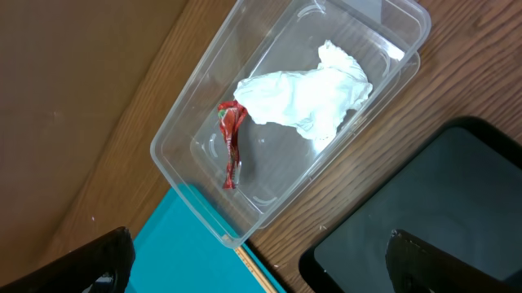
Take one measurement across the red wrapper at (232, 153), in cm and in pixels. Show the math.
Real span ~ 13.2 cm
Edges: (232, 101), (232, 188)
Span in pixels = 188 - 101 = 87 px
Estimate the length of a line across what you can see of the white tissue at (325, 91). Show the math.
Real span ~ 15.7 cm
Edges: (257, 123), (364, 73)
Span in pixels = sqrt((364 - 257)**2 + (123 - 73)**2) = 118 px
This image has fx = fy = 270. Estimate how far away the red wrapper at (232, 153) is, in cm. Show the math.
Depth = focal length * real span / span in pixels = 270 * 13.2 / 87 = 41.0 cm
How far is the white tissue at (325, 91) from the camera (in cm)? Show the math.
Depth = focal length * real span / span in pixels = 270 * 15.7 / 118 = 35.9 cm
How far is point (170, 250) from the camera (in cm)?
49.9
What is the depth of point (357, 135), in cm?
34.6
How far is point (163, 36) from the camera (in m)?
0.484
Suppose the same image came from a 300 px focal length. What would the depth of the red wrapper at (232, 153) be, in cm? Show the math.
Depth = focal length * real span / span in pixels = 300 * 13.2 / 87 = 45.5 cm
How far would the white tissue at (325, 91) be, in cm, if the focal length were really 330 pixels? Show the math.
Depth = focal length * real span / span in pixels = 330 * 15.7 / 118 = 43.9 cm
